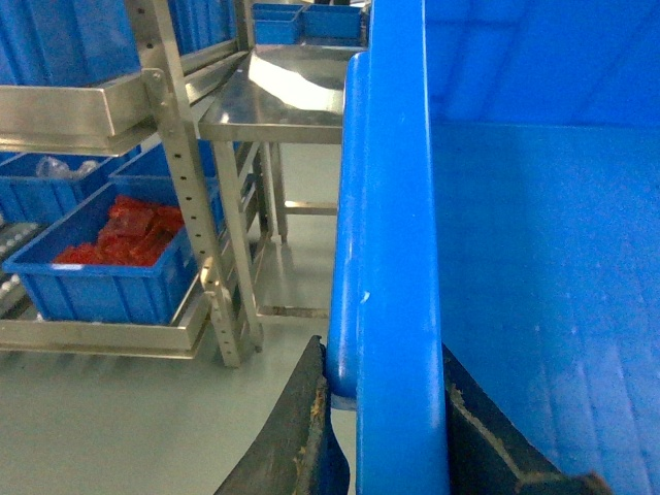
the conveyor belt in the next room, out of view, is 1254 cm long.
[request] distance camera the steel rack at pixel (197,206)
[centimeters] No need to be exact.
[reply] approximately 90 cm
[request] Compute the norm of the vector from the steel rack at pixel (197,206) to the blue bin at pixel (104,268). [centimeters] No need to be exact.
[reply] approximately 25 cm
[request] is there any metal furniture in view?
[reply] yes, there's metal furniture in view.
[request] How far is the blue bin at pixel (104,268) from where the picture was taken (centimeters)? No need to be exact.
[reply] approximately 92 cm
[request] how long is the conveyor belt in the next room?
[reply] the conveyor belt in the next room is 1254 cm long.
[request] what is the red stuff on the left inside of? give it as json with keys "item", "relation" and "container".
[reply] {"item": "red stuff", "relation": "in", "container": "blue bin"}
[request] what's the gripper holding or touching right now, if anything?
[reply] it looks like the dark fingers are touching a smooth, bright blue thing that hangs down in front of the camera.
